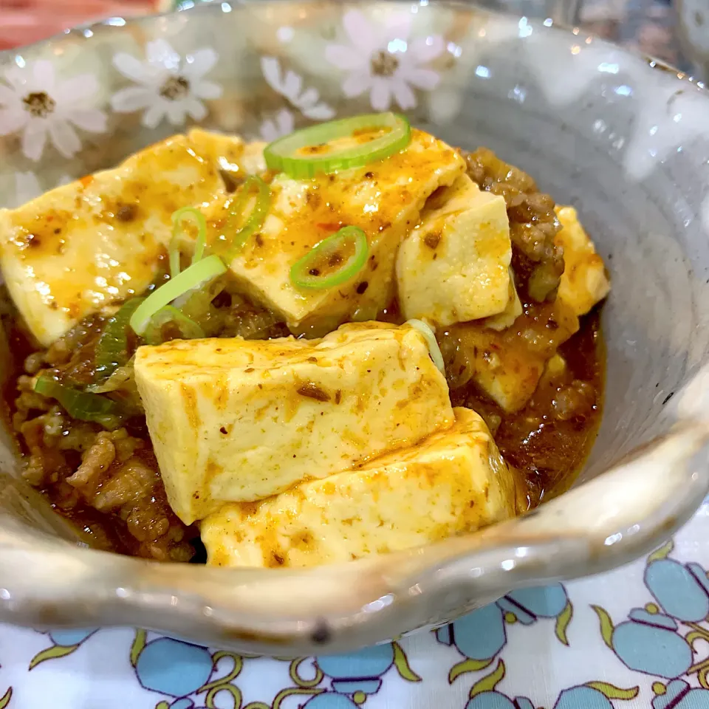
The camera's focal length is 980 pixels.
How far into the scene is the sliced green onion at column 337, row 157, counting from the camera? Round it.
About 12 centimetres.
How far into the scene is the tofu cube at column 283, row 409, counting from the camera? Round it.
About 11 centimetres.
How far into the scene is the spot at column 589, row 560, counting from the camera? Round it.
About 9 centimetres.
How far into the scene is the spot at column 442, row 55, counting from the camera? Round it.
About 15 centimetres.
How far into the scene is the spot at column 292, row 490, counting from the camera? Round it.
About 11 centimetres.
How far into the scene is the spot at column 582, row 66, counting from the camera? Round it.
About 14 centimetres.
